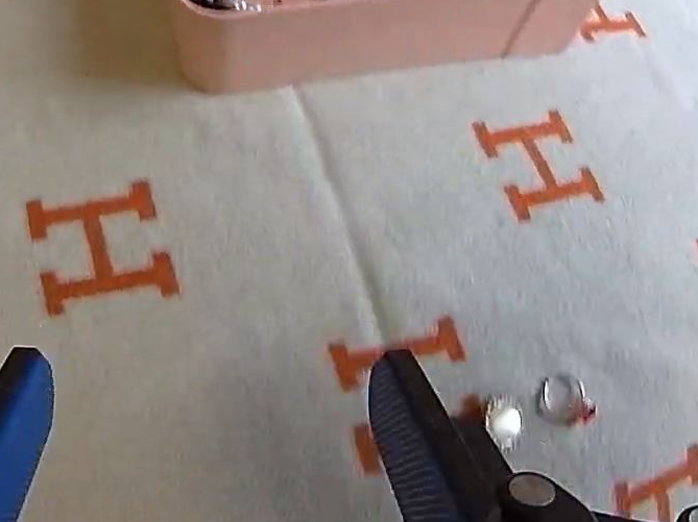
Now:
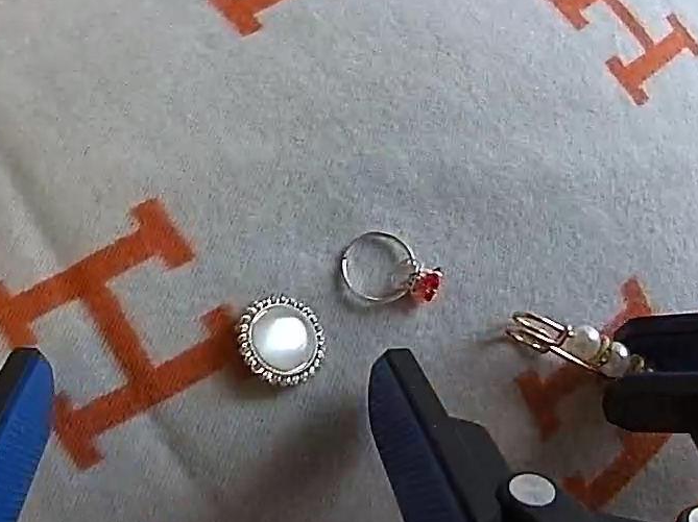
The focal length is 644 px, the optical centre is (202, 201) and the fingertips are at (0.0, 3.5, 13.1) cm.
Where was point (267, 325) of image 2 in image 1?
[500, 412]
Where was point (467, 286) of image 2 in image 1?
[606, 420]
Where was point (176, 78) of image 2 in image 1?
[476, 240]
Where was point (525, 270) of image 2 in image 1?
[638, 420]
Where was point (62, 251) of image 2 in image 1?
[386, 333]
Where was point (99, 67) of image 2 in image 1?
[429, 216]
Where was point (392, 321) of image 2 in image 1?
[561, 430]
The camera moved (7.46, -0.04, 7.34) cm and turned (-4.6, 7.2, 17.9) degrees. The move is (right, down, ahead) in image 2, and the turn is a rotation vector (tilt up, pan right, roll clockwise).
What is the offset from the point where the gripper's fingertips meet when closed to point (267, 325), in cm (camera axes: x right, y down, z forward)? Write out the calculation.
In image 1: (500, 412)
Lens distortion: too large to triangulate
Depth ≈ 13.0 cm
Right of the camera = (x − centre x) × depth ÷ focal length = (267 − 202) × 13.0 ÷ 644 = 1.3 cm
Down from the camera = (y − centre y) × depth ÷ focal length = (325 − 201) × 13.0 ÷ 644 = 2.5 cm
From the fingertips = (right, down, depth) − fingertips = (1.3, 2.5, 13.0) − (0.0, 3.5, 13.1) = (1.3, -1.0, -0.1) cm
Between the fingers? yes
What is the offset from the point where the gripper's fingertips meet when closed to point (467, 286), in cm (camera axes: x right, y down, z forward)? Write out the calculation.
In image 1: (606, 420)
Lens distortion: too large to triangulate
Depth ≈ 13.5 cm
Right of the camera ≈ 5.9 cm
Down from the camera ≈ 1.9 cm
From the fingertips = (right, down, depth) − fingertips = (5.9, 1.9, 13.5) − (0.0, 3.5, 13.1) = (5.9, -1.6, 0.4) cm
Between the fingers? no
